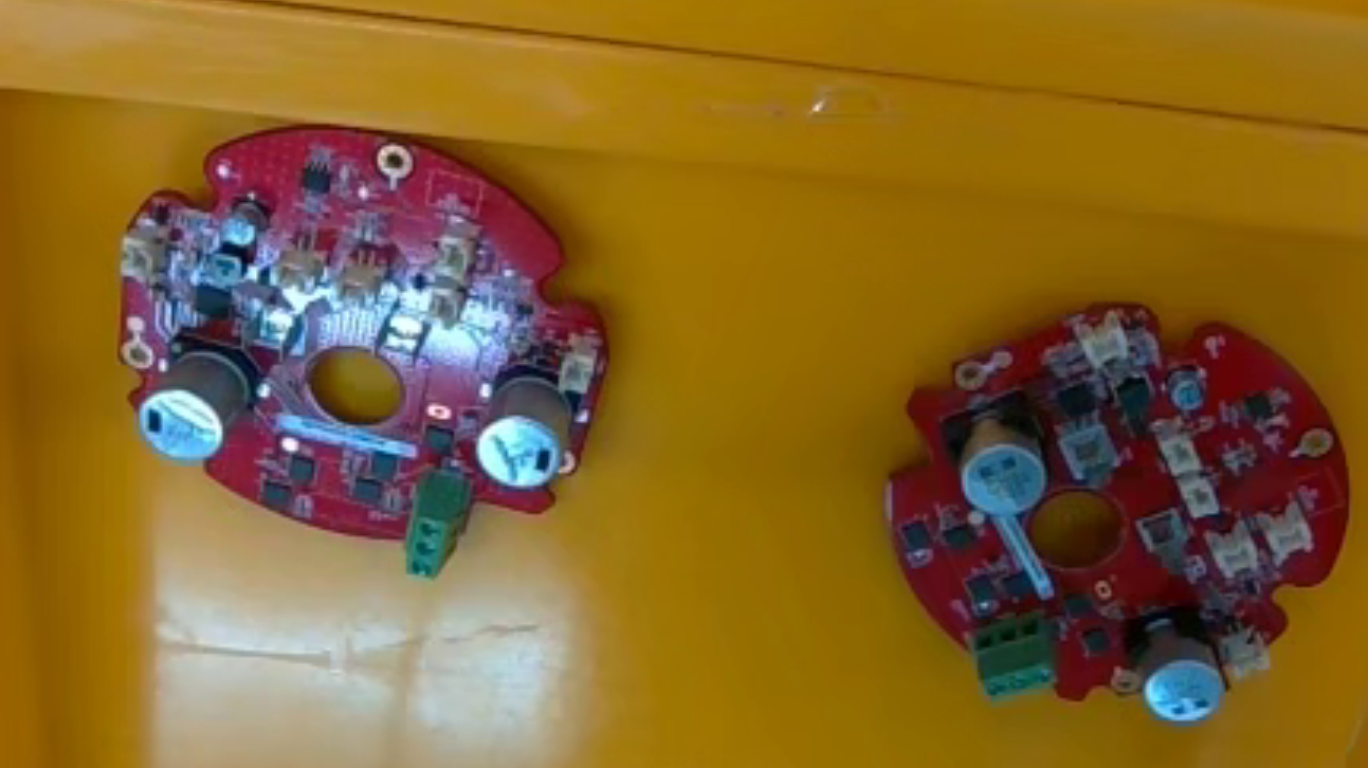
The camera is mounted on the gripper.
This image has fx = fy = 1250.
(1) To approach the green connector block seen at [442, 509], should a gripper at the image's centre head right or left in the picture?
[A] left
[B] right
Solution: A
(2) To drag the green connector block seen at [442, 509] away from the silver cylinder seen at [192, 410], should I pull it leftward in the picture?
[A] no
[B] yes
Solution: A
